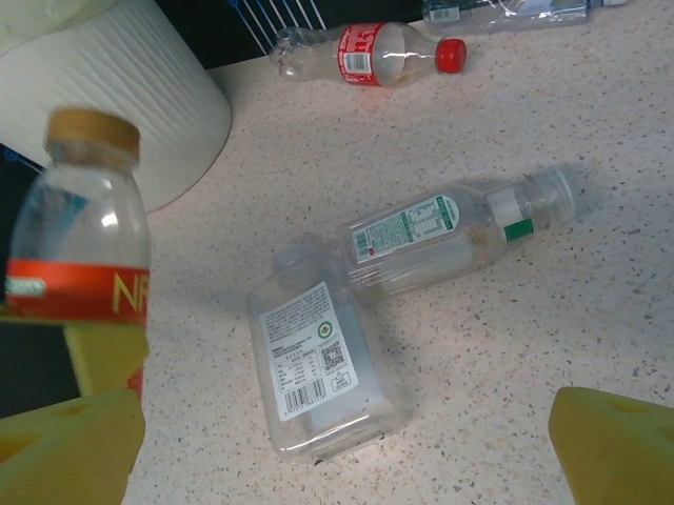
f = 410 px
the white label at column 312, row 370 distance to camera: 28.0 centimetres
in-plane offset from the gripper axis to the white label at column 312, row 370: left 2.0 centimetres; down 12.1 centimetres
